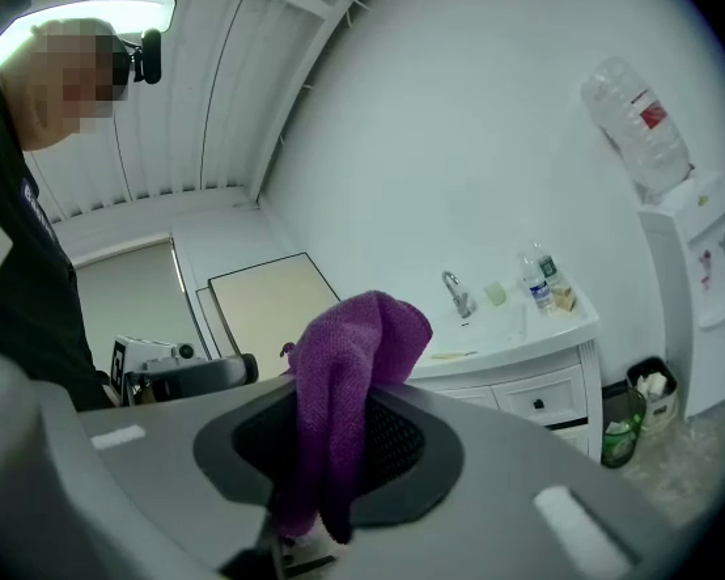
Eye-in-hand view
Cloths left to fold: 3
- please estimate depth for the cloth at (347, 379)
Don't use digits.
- eight centimetres
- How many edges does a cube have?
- Twelve edges
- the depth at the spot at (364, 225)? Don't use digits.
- one hundred twenty-seven centimetres
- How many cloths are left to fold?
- 3 cloths
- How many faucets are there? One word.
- One
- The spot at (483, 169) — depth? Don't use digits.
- seventy-four centimetres
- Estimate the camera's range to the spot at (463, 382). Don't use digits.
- sixty-five centimetres
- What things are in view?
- A purple cloth, a sink with a faucet, some bottles, a white cabinet, two bins, a large water jug and a person.
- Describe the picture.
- A wide-angle view of a white room shows a purple cloth draped in front of the camera, with a sink along the wall and a person standing at the left.
